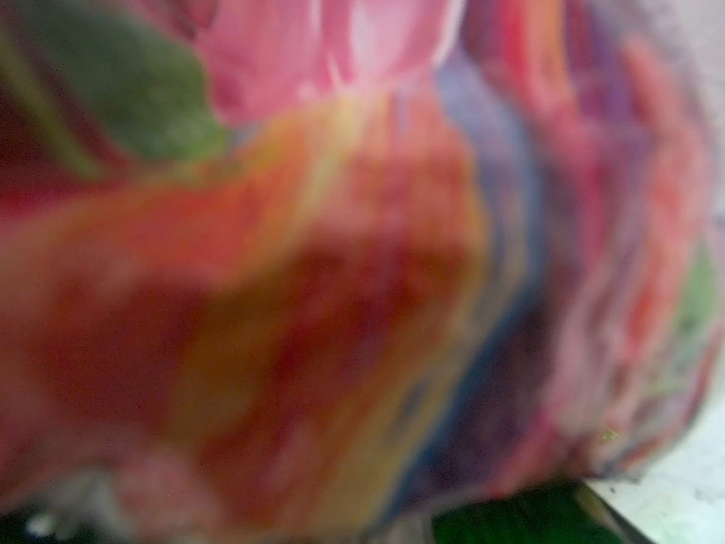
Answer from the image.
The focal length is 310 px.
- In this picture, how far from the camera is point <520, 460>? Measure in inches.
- 2.7 in
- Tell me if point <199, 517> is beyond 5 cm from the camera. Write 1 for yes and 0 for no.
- 1
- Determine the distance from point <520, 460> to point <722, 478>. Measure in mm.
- 63 mm
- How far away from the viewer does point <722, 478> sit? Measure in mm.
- 78 mm
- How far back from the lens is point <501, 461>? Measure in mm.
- 69 mm
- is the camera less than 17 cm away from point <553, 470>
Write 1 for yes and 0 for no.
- 1
